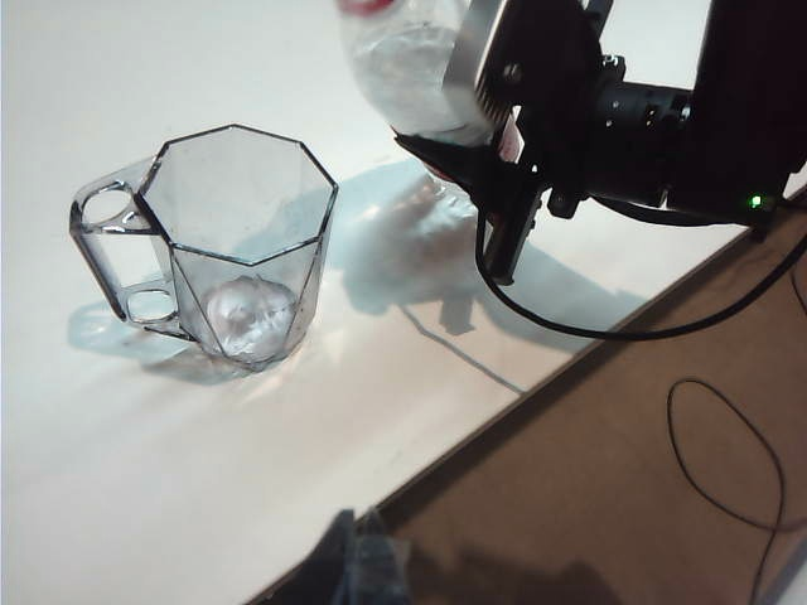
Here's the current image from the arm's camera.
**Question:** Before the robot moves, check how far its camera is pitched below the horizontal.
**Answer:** 54°.

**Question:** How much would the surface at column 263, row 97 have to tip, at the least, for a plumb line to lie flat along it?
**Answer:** 90°.

